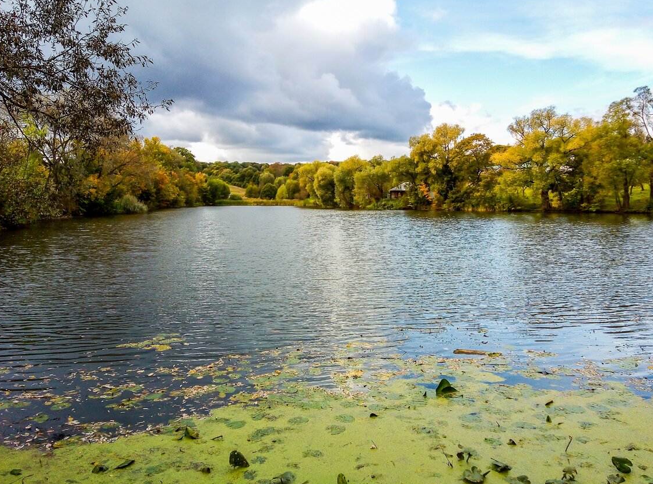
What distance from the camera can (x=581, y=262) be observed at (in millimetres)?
21950

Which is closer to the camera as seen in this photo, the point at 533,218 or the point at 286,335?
the point at 286,335

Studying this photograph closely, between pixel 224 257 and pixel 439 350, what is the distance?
1782 centimetres

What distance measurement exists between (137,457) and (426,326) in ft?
26.7

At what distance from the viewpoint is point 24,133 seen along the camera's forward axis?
9.71m

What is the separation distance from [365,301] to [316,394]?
756 cm

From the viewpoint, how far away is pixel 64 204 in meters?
16.6

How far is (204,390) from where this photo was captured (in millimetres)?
7508

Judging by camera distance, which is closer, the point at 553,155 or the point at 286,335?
the point at 286,335

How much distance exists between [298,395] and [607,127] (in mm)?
66434

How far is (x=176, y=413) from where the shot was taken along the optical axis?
6.62 m

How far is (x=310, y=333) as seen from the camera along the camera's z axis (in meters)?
11.2

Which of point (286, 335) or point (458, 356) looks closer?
point (458, 356)

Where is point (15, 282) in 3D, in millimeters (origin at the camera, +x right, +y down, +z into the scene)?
(-12031, 1565, 17292)

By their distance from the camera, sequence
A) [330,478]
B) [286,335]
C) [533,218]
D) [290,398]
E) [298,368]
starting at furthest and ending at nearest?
[533,218] > [286,335] > [298,368] > [290,398] > [330,478]

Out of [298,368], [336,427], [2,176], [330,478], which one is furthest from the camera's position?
[2,176]

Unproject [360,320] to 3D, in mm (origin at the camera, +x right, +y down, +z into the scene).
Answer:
(965, 2218, 12354)

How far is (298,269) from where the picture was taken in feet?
68.9

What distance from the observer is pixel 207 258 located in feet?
81.3

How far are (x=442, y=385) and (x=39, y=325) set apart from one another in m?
10.5

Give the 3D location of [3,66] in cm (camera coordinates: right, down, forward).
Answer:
(-526, -286, 733)

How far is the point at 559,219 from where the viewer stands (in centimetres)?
5118

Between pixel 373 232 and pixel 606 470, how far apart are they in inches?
1425
